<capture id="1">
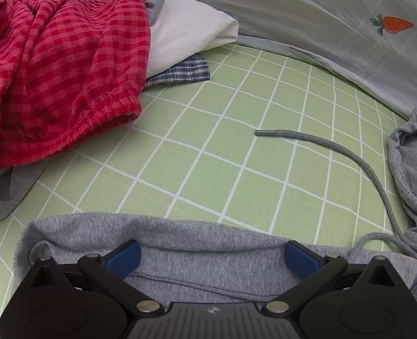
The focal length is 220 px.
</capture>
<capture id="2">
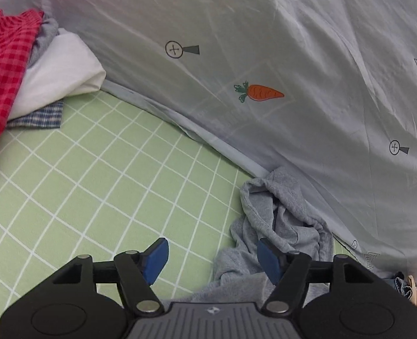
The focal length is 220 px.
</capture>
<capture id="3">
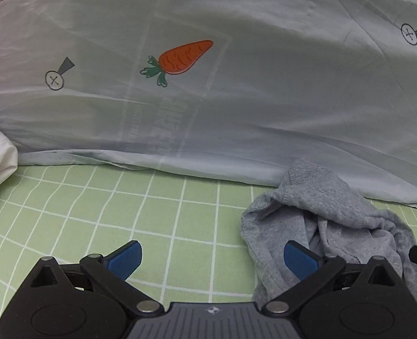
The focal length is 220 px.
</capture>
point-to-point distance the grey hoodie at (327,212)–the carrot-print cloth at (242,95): 5.7 in
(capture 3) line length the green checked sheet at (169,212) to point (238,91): 5.6 in
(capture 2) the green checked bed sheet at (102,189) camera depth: 9.2 in
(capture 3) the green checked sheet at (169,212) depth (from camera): 8.3 in
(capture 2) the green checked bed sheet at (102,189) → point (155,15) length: 9.4 in
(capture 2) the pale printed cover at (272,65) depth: 10.6 in
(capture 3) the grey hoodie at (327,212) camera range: 7.2 in
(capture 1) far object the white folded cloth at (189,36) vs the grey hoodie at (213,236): the white folded cloth
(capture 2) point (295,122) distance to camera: 13.1 in
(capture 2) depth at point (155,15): 9.5 in
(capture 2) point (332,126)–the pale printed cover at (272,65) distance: 5.5 in
